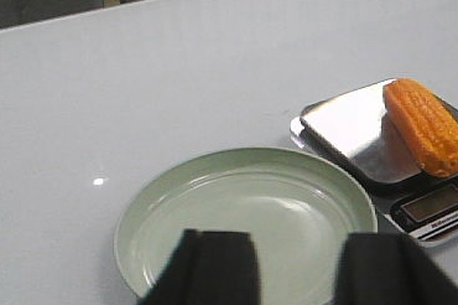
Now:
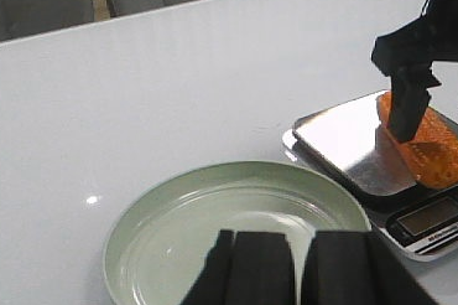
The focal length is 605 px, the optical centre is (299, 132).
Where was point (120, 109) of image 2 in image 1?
[130, 94]
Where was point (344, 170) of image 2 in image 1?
[350, 157]
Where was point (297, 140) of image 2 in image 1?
[304, 127]
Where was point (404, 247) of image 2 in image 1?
[408, 233]
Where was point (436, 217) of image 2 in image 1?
[439, 204]
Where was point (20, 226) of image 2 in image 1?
[33, 207]
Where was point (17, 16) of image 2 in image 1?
[28, 1]
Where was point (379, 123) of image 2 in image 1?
[385, 111]
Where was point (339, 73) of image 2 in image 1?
[347, 61]
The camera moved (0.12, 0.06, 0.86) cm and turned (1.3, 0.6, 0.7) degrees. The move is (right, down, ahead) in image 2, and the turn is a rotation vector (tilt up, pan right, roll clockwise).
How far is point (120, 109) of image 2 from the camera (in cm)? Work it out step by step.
Match in image 1: (130, 94)
Lens distortion: small
With the camera's turn undone = (130, 94) rotated by (-1.3, -0.6, -0.7) degrees = (123, 110)
Disparity in x = 123 - 120 = 3 px, too small to triangulate
Depth: about 67.5 cm
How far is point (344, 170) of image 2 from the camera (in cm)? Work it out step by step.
Match in image 1: (350, 157)
Lens distortion: small
With the camera's turn undone = (350, 157) rotated by (-1.3, -0.6, -0.7) degrees = (344, 170)
Disparity in x = 344 - 344 = 0 px, too small to triangulate
Depth: about 50.1 cm
